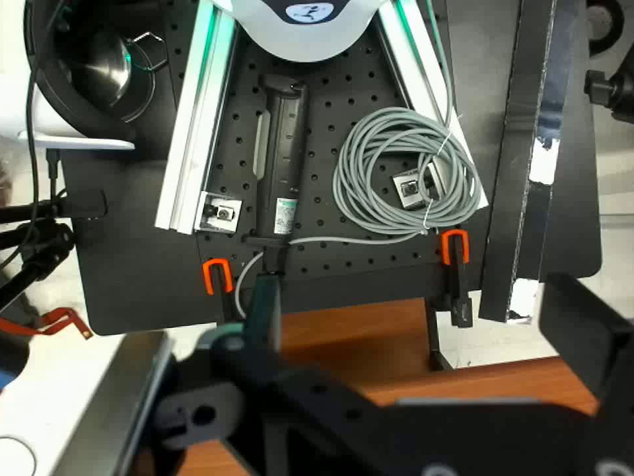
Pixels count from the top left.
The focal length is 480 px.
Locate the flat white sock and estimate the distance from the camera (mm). No flat white sock visible.
Estimate depth: pixel <294, 89>. I need it in mm. 505 mm.
Is there a black perforated mounting board in view? (yes/no) Yes.
how far is it pixel <20, 25> to pixel <57, 121>
I need it in mm. 76 mm.
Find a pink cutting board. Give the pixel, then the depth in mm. No pink cutting board in view.
